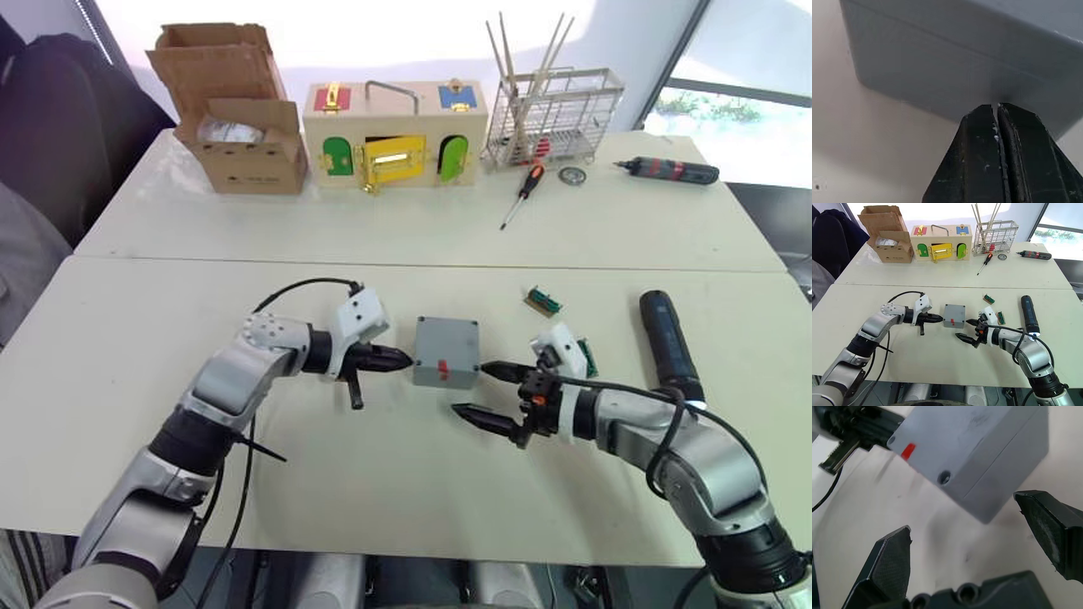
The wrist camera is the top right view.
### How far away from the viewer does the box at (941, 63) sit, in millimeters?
about 93 mm

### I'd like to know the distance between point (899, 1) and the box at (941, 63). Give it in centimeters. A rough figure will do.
about 2 cm

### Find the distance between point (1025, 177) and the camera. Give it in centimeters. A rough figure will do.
about 6 cm

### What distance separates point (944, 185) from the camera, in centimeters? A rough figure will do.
about 7 cm

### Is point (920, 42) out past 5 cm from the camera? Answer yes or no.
yes

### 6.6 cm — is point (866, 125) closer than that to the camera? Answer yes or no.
no

